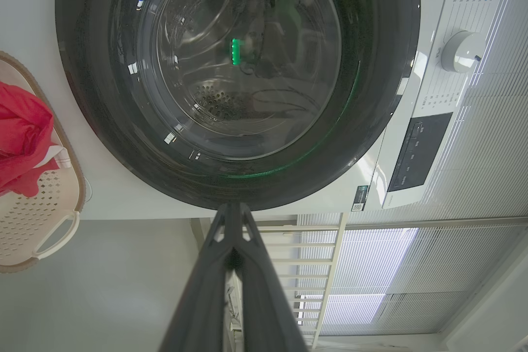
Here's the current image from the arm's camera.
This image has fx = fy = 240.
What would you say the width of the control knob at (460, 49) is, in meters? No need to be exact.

Roughly 0.05 m.

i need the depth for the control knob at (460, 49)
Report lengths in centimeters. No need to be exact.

It's roughly 31 cm from the lens.

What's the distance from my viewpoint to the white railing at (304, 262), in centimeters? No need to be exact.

About 177 cm from the camera.

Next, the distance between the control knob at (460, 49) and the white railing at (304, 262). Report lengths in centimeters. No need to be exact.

Estimated: 170 cm.

